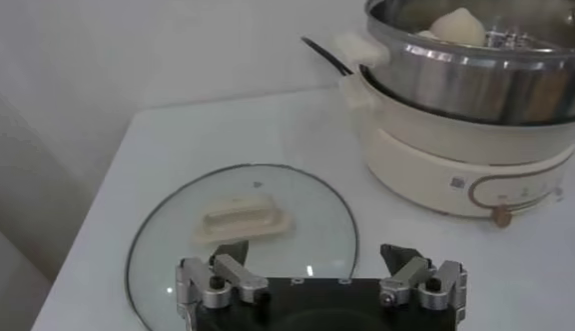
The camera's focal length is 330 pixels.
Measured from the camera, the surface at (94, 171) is 72.4 cm away.
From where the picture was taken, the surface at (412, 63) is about 33.3 cm away.
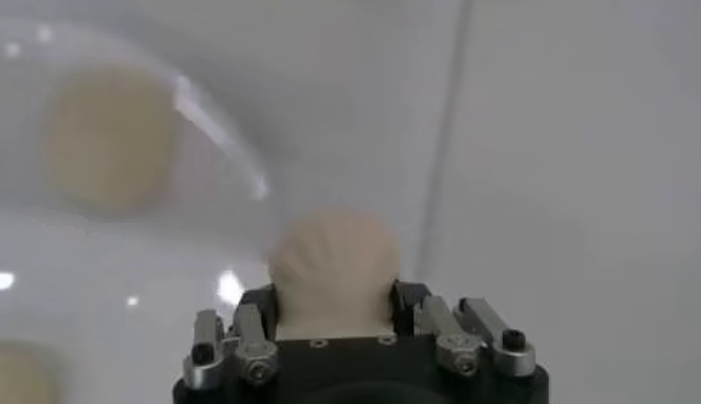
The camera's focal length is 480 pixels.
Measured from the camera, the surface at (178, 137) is 36.1 cm away.
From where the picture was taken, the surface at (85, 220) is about 33.4 cm away.
